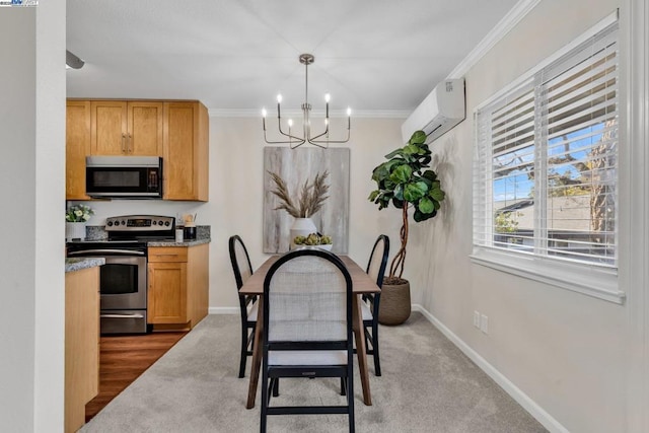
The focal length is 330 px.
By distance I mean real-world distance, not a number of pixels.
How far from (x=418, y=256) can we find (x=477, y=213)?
145cm

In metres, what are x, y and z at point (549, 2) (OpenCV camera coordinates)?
(1.21, -1.15, 1.81)

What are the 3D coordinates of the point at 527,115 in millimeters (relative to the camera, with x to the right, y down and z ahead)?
(1263, -630, 2080)

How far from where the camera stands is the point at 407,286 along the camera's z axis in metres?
3.46

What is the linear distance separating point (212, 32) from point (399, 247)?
2.93 m

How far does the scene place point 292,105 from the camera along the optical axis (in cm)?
386

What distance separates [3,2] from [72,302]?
4.25ft

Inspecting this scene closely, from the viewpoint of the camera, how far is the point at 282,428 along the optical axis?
180 cm

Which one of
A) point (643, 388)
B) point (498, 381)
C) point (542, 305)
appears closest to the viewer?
point (643, 388)

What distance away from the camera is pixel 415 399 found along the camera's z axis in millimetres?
2086

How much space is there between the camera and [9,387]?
1.06 meters

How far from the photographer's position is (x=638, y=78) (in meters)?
1.28

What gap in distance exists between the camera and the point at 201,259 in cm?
380

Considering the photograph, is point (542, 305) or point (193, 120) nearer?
point (542, 305)

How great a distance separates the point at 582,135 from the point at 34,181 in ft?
7.39

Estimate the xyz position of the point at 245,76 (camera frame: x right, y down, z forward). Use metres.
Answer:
(-0.72, -1.28, 3.07)

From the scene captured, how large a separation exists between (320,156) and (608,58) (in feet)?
9.28

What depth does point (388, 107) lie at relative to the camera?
155 inches

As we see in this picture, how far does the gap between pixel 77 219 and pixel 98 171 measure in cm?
67

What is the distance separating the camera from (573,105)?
1.69 metres

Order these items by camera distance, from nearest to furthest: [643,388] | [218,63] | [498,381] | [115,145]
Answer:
1. [643,388]
2. [498,381]
3. [218,63]
4. [115,145]

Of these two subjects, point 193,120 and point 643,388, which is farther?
point 193,120

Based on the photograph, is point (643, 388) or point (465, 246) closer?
point (643, 388)
